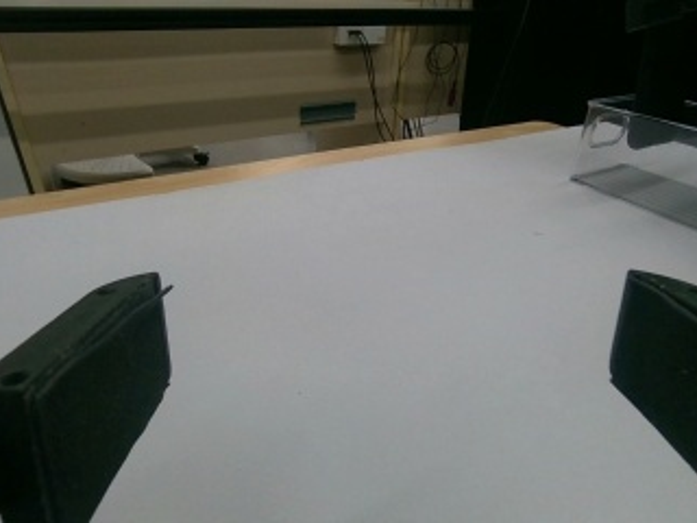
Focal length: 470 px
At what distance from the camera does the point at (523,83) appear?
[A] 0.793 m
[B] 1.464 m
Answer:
[B]
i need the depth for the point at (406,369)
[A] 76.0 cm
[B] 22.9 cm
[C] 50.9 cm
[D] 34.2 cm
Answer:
[B]
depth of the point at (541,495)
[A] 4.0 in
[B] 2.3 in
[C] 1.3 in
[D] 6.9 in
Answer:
[D]
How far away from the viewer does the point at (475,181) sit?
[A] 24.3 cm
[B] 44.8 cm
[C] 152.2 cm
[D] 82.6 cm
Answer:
[B]
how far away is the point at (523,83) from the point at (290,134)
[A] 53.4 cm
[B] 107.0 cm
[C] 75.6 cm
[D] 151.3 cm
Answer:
[C]
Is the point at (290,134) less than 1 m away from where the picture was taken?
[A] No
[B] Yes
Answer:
[A]
